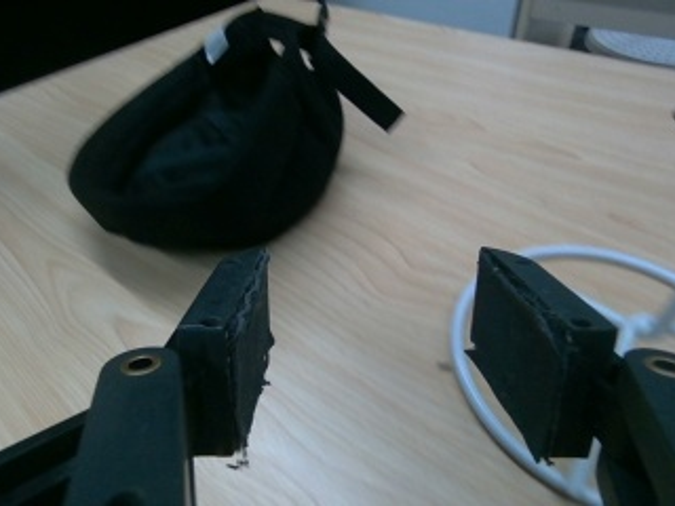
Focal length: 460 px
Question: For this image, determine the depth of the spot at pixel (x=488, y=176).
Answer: The distance between the lens and the spot at pixel (x=488, y=176) is 12.0 inches.

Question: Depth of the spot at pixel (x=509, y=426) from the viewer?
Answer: The distance from the camera to the spot at pixel (x=509, y=426) is 7.1 inches.

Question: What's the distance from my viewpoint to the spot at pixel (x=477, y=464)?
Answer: Looking through the camera, the spot at pixel (x=477, y=464) is about 6.8 inches away.

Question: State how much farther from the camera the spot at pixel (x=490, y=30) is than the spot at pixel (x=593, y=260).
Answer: The spot at pixel (x=490, y=30) is more remote from the camera than the spot at pixel (x=593, y=260) by 43.8 inches.

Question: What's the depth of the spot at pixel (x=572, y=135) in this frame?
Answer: The spot at pixel (x=572, y=135) sits 13.2 inches from the camera.

